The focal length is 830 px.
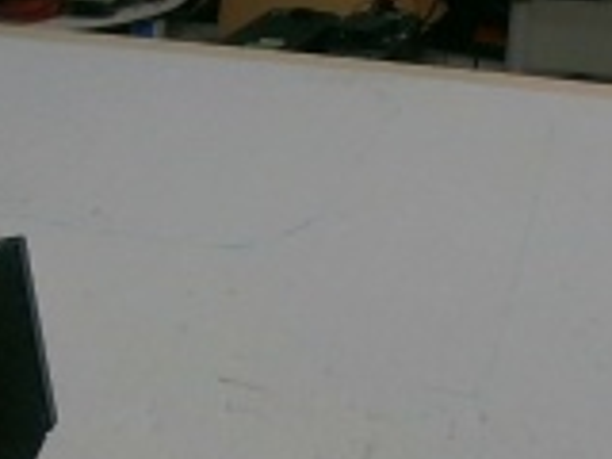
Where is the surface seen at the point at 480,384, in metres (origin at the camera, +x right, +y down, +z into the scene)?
(0.045, 0.040, 0.208)

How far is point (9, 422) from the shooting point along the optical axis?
0.285 feet

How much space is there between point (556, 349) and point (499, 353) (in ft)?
0.05

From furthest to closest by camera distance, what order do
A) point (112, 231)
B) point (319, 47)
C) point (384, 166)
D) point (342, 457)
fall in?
point (319, 47), point (384, 166), point (112, 231), point (342, 457)

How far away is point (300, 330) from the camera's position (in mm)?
231

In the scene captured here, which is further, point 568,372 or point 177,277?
point 177,277

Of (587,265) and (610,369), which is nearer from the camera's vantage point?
(610,369)

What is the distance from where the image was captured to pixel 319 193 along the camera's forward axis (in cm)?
31.3

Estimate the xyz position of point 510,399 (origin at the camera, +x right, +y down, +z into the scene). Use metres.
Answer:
(0.051, 0.043, 0.202)

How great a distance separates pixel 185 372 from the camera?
215 millimetres

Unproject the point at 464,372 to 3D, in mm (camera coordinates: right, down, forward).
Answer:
(42, 37, 212)

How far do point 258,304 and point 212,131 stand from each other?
0.14 m

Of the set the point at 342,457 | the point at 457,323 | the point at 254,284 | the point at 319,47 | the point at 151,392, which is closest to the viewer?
the point at 342,457

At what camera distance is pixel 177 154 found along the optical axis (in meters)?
0.35

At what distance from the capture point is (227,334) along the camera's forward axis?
0.756 ft

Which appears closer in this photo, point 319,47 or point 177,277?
point 177,277

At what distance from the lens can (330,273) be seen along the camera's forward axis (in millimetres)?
259

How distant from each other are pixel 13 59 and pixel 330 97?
18.4cm

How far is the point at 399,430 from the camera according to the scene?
19.3 cm

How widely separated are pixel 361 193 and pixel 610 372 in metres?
0.13

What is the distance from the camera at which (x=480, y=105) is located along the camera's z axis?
398 mm

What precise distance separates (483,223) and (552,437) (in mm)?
111

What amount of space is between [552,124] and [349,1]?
2.16m
